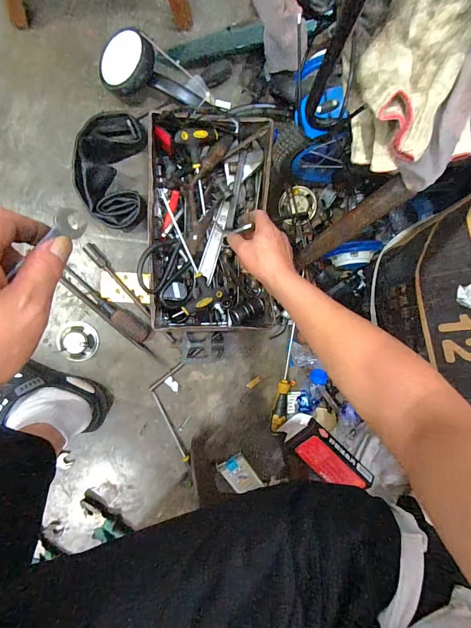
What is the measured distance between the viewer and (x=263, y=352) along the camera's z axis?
2.306 feet

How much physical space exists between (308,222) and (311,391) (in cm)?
33.7

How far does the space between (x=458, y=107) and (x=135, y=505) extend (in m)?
0.814

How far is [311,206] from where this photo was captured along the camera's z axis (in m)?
0.674

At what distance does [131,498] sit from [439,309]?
66.2 cm

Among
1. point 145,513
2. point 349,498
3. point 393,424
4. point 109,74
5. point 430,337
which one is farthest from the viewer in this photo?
point 145,513

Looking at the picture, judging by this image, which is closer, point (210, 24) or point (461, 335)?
point (461, 335)

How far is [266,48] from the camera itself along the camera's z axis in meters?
0.616

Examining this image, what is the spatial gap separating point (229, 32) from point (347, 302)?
0.559 meters

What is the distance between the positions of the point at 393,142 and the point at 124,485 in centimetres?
73.6

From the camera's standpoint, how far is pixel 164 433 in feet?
2.265

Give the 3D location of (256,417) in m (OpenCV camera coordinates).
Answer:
(0.044, 0.219, 0.717)

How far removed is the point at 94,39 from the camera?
0.630 meters

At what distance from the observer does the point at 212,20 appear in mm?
636

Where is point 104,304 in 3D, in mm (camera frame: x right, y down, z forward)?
(-250, -19, 646)

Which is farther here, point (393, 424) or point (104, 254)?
point (104, 254)

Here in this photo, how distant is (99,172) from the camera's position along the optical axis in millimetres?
581

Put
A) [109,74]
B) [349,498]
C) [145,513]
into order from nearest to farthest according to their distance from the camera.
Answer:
[349,498]
[109,74]
[145,513]

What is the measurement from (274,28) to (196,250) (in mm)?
415

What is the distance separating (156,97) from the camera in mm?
627

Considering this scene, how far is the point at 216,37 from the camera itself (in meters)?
0.635

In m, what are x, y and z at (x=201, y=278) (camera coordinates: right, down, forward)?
(-0.062, -0.064, 0.613)

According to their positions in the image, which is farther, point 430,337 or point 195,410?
point 195,410
